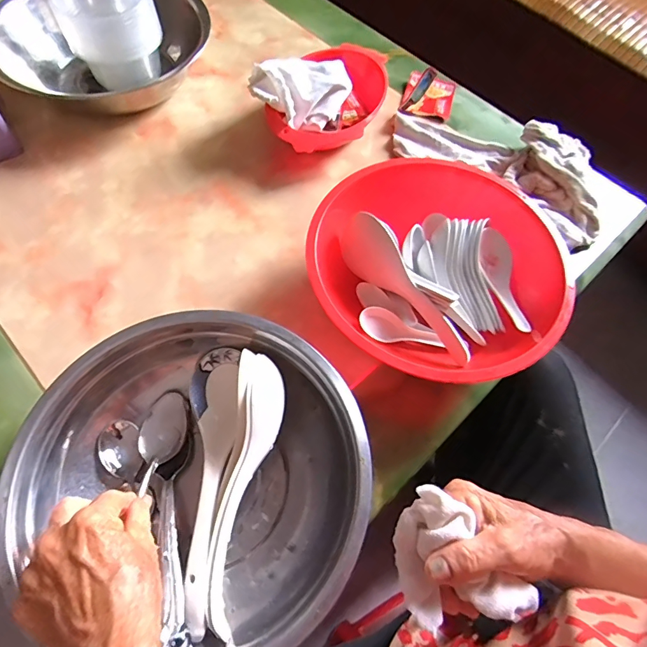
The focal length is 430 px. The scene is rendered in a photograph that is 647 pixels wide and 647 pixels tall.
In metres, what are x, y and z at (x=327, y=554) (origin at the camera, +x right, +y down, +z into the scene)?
(0.003, 0.169, 0.313)

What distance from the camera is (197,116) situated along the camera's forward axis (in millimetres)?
584

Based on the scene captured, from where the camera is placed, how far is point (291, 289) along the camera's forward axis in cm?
46.2

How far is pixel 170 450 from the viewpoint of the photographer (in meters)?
0.38

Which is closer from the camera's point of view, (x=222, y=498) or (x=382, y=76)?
(x=222, y=498)

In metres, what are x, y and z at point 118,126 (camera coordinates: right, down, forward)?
(-0.276, -0.266, 0.578)

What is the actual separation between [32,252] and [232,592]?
407mm

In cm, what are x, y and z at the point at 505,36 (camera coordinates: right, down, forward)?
(32.1, -50.7, 75.7)

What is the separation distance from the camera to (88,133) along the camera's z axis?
1.872ft

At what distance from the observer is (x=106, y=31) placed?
543 mm

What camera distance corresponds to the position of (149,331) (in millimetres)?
367

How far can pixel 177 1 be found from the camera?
0.60 meters

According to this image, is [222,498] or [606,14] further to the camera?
[606,14]

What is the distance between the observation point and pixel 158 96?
563 millimetres

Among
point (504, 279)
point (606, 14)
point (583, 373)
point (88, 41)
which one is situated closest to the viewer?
point (504, 279)

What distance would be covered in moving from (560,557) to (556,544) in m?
0.01

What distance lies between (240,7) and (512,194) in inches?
22.84

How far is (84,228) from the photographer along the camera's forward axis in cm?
49.0

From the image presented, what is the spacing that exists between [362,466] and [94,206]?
16.78 inches

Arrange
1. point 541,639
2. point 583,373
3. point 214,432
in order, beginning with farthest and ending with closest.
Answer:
1. point 583,373
2. point 214,432
3. point 541,639

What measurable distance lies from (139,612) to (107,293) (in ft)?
1.02

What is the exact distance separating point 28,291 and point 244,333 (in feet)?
0.83
